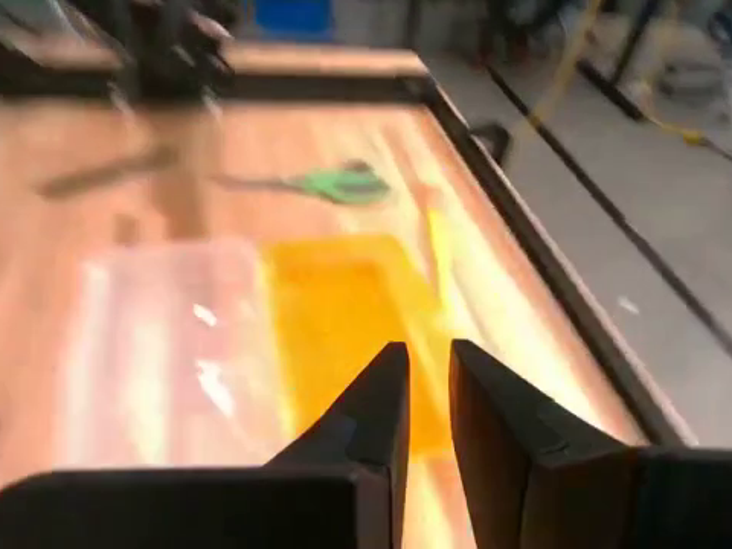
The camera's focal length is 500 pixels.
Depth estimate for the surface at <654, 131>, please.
around 288.2 cm
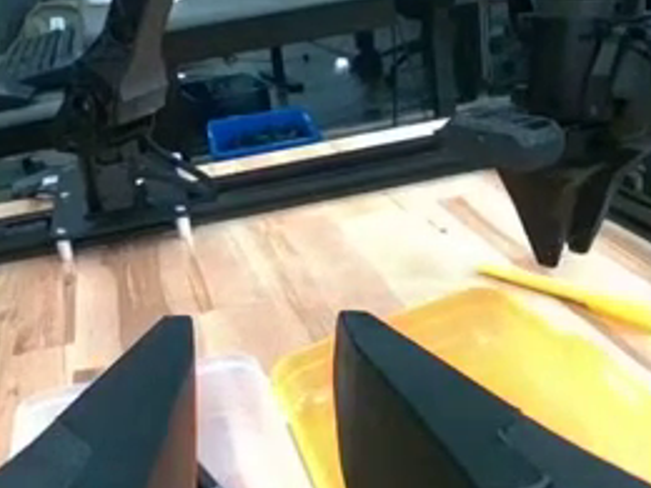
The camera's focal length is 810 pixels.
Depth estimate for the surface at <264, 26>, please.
around 103.3 cm
